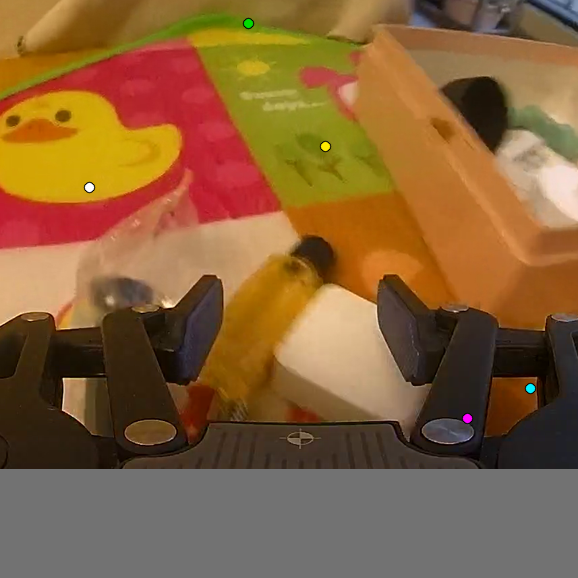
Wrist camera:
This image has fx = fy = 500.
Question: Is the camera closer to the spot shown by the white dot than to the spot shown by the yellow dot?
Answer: yes

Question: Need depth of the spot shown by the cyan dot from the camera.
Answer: roughly 196 millimetres

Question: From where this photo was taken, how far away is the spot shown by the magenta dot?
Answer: roughly 66 millimetres

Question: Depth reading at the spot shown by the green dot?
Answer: roughly 415 millimetres

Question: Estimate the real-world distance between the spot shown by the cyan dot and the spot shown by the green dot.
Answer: roughly 364 millimetres

